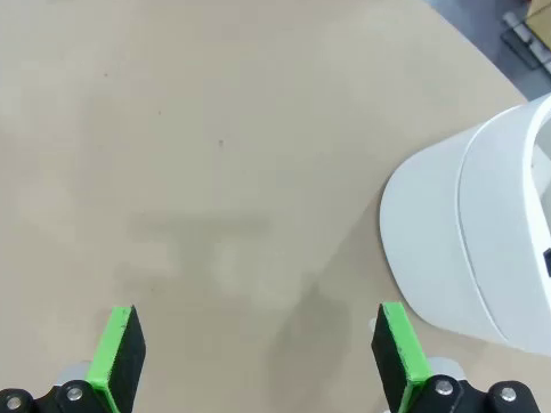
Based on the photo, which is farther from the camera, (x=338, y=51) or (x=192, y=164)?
(x=338, y=51)

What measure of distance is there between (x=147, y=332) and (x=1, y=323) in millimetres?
98

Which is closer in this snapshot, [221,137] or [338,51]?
[221,137]

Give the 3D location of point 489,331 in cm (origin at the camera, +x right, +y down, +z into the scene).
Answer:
(11.4, 6.7, 19.5)

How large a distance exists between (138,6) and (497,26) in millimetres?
1689

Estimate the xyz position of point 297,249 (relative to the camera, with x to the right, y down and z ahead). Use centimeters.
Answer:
(1.3, 2.6, 25.6)

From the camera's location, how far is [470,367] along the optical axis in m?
0.272

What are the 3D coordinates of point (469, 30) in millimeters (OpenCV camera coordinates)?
(755, -702, 1414)

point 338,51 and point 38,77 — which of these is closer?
point 38,77

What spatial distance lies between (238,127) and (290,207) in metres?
0.059

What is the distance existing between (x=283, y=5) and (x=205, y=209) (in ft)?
0.508

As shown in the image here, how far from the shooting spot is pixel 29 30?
235 mm

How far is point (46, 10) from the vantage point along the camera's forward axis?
239mm

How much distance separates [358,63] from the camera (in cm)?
28.0

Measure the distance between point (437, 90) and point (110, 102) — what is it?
23.3cm

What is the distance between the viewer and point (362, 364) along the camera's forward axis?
0.256 meters

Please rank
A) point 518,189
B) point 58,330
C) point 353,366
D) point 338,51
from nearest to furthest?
point 518,189 → point 58,330 → point 353,366 → point 338,51

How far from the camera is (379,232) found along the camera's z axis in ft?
0.879

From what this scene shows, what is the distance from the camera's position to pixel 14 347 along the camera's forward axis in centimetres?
21.4

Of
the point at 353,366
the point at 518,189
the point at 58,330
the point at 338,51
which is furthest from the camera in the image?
the point at 338,51

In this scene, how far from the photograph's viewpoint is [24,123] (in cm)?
23.0

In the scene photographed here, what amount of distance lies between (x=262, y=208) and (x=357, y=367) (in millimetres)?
121

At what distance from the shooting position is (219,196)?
250 millimetres
